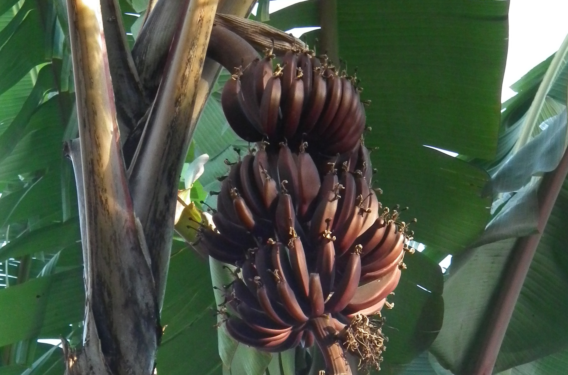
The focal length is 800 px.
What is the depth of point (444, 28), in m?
2.226
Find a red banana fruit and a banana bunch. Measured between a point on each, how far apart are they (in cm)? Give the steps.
Red banana fruit: at (306, 183), depth ~ 150.4 cm
Banana bunch: at (304, 246), depth ~ 152.0 cm
Difference across the image ~ 12.1 cm
Depth difference = 152.0 - 150.4 = 1.6 cm
Total distance = sqrt(difference across the image**2 + depth difference**2) = sqrt(12.1**2 + 1.6**2) = 12.2 cm
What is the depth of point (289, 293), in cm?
141.6
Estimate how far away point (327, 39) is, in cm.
226.9
